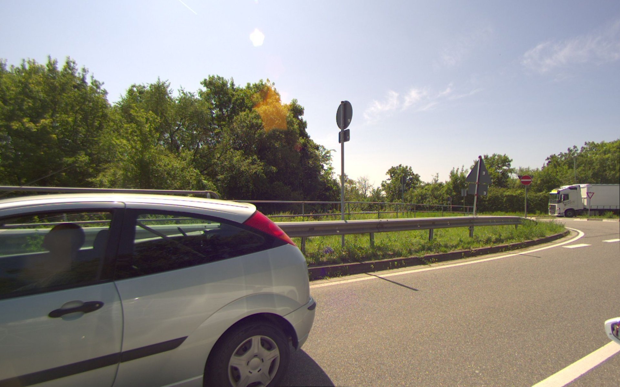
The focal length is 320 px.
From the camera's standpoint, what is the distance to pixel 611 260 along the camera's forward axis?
7.49 meters

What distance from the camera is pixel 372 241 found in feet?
26.0

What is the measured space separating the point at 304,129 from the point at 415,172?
1516 inches

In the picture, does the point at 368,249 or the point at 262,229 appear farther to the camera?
the point at 368,249

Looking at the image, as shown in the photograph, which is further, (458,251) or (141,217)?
(458,251)

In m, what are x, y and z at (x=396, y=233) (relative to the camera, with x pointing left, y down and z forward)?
(-2.50, 1.08, 9.50)

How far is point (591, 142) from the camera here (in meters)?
51.7

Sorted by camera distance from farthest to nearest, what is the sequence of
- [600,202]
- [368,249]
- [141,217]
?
[600,202]
[368,249]
[141,217]

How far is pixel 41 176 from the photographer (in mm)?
18290

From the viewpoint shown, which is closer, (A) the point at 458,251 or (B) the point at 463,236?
(A) the point at 458,251

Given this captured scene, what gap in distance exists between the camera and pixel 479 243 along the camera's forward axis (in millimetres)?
8815

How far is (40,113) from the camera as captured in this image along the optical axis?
57.2ft

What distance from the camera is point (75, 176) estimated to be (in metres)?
17.0

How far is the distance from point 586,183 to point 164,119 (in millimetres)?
46757

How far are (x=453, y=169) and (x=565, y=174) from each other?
1477 cm

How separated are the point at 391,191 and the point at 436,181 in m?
8.90

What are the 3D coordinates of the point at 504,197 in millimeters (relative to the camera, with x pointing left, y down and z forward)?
(-29234, 258, 48310)

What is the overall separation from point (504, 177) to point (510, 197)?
8675 mm

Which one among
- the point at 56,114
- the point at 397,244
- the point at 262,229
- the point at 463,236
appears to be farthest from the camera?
the point at 56,114

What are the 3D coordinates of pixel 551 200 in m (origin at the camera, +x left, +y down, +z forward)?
(-30.79, 0.55, 40.99)

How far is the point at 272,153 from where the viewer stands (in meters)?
22.6

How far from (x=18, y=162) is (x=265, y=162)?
13379mm

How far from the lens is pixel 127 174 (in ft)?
45.9
